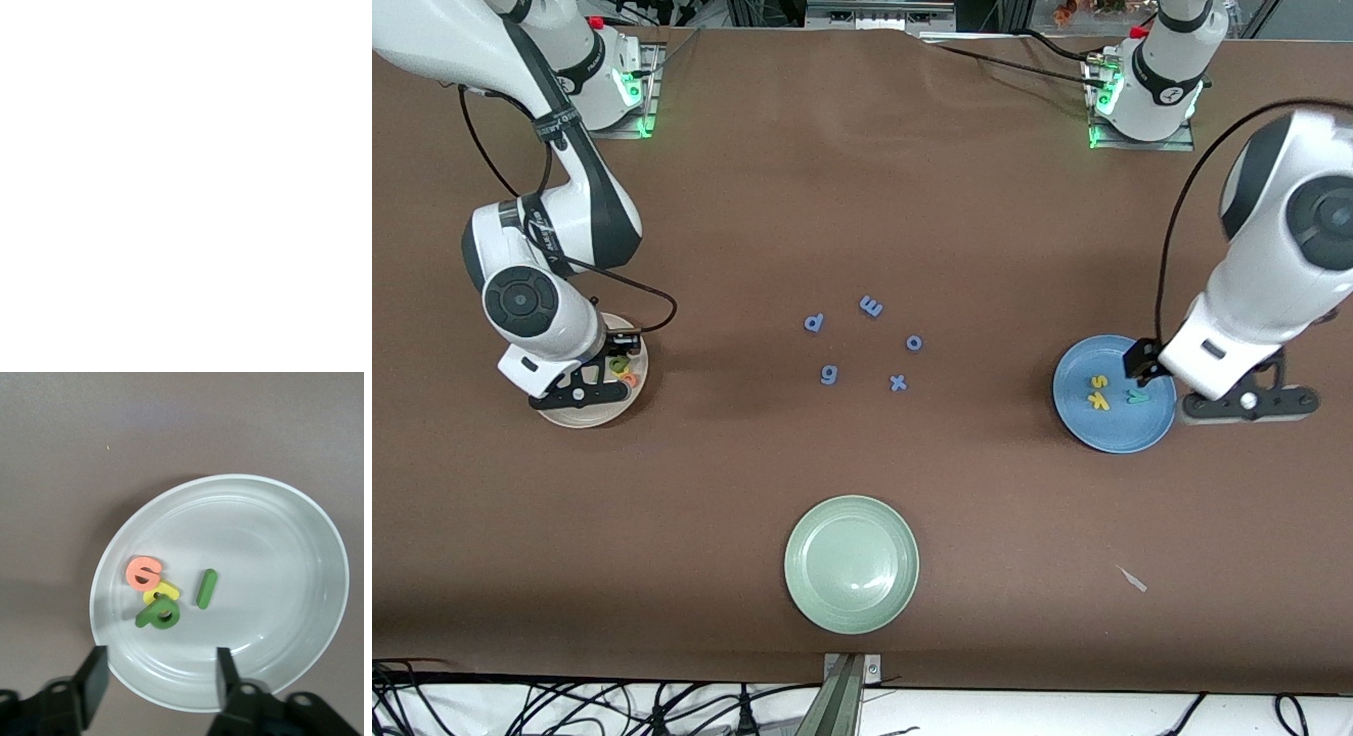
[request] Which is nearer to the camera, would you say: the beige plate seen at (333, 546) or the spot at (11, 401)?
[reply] the spot at (11, 401)
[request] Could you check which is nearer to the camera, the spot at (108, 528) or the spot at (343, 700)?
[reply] the spot at (108, 528)
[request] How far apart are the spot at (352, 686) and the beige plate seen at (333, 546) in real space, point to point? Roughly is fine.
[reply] 17 centimetres
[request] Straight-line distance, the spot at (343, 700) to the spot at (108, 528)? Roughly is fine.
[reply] 29 centimetres
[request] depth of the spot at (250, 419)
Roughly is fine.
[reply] 20 centimetres
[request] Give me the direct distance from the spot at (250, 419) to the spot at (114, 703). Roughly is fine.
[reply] 26 centimetres
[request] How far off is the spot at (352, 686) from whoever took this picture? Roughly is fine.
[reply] 30 centimetres
